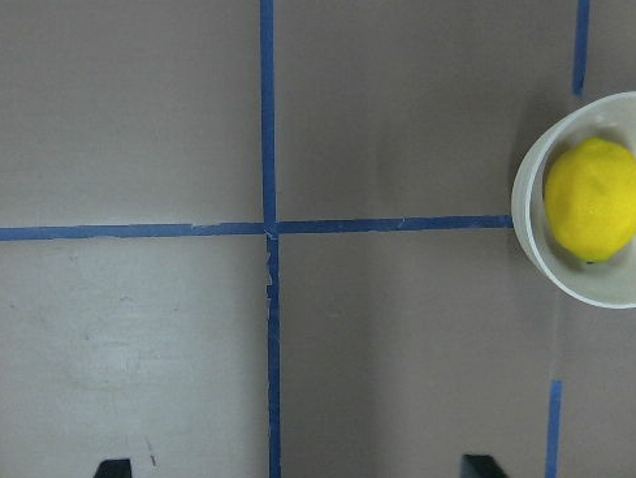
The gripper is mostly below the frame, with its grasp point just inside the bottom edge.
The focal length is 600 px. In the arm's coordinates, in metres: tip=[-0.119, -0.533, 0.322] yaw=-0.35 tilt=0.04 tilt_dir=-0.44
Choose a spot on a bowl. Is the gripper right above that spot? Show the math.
Bowl: at (623, 281)
Where the gripper would land: (247, 282)
Gap right in the picture ≈ 0.289 m
Gap up in the picture ≈ -0.003 m
Picture right, in the arm's axes = (cos(yaw), sin(yaw)) = (cos(-0.35), sin(-0.35)) = (0.939, -0.343)
Picture up, in the arm's axes = (-sin(yaw), cos(yaw)) = (0.343, 0.939)
Move = gap right × picture right + gap up × picture up = 0.289 × (0.939, -0.343) + (-0.003) × (0.343, 0.939) = (0.270, -0.102) m
Goal = tip + move = (-0.119, -0.533) + (0.270, -0.102) = (0.151, -0.635) m
Length of the move = √(0.270² + (-0.102)²) = 0.289 m
Lined up (within 0.02 m)? 0.289 ≥ 0.02, so no
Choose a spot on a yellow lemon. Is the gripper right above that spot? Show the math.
Yellow lemon: at (595, 188)
Where the gripper would land: (247, 282)
Gap right in the picture ≈ 0.247 m
Gap up in the picture ≈ 0.070 m
Picture right, in the arm's axes = (cos(yaw), sin(yaw)) = (cos(-0.35), sin(-0.35)) = (0.939, -0.343)
Picture up, in the arm's axes = (-sin(yaw), cos(yaw)) = (0.343, 0.939)
Move = gap right × picture right + gap up × picture up = 0.247 × (0.939, -0.343) + 0.070 × (0.343, 0.939) = (0.256, -0.019) m
Goal = tip + move = (-0.119, -0.533) + (0.256, -0.019) = (0.137, -0.552) m
Length of the move = √(0.256² + (-0.019)²) = 0.257 m
Lined up (within 0.02 m)? 0.257 ≥ 0.02, so no
